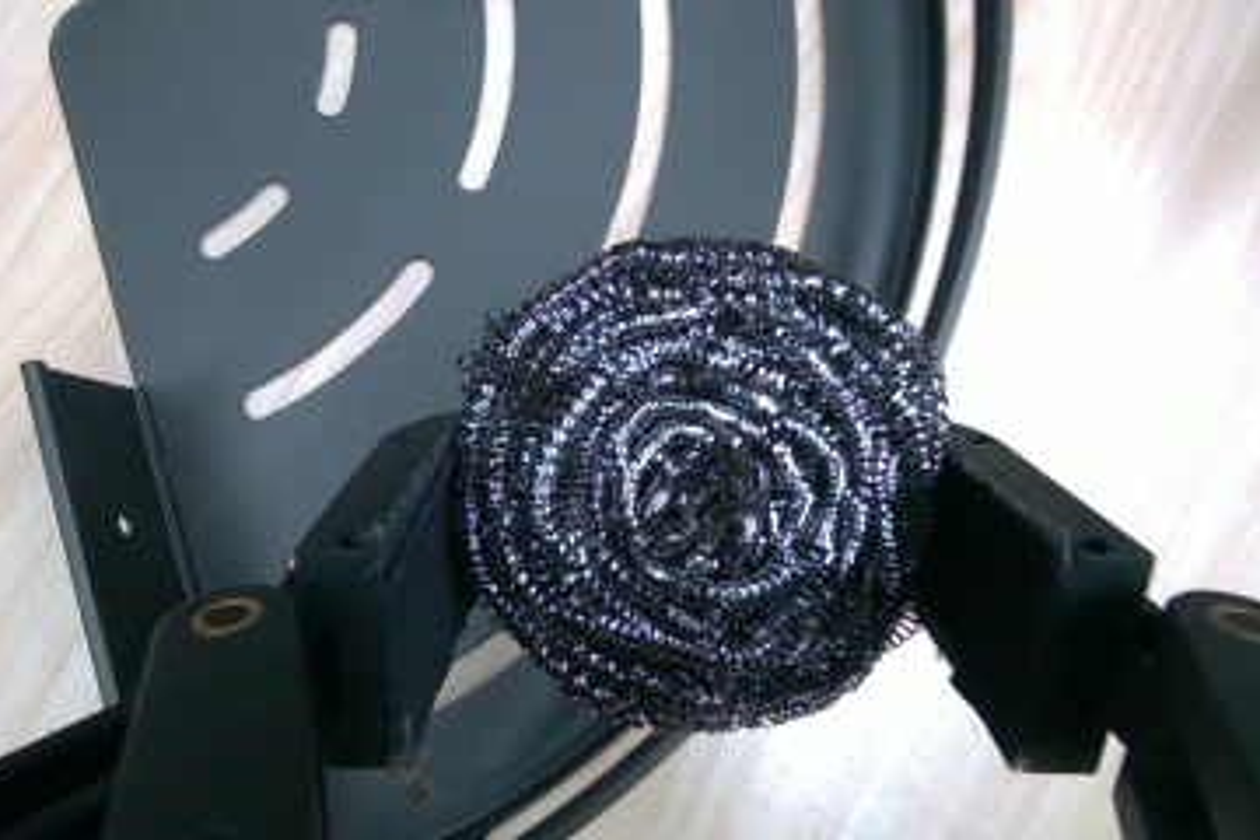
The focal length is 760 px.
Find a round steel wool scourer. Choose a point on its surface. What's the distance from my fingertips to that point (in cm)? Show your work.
Where the fingertips would meet: pixel (681, 470), depth ≈ 11.4 cm
Round steel wool scourer: pixel (701, 428), depth ≈ 7.2 cm
Forward = object depth − fingertip depth = 7.2 − 11.4 = -4.2 cm
Right of the fingertips ≈ -0.2 cm
Down from the fingertips ≈ -0.7 cm
Total distance = √(forward² + right² + down²) = √((-4.2)² + (-0.2)² + (-0.7)²) = 4.3 cm
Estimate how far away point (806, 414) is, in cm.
7.3
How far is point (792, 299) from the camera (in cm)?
7.4
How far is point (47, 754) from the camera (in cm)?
5.8
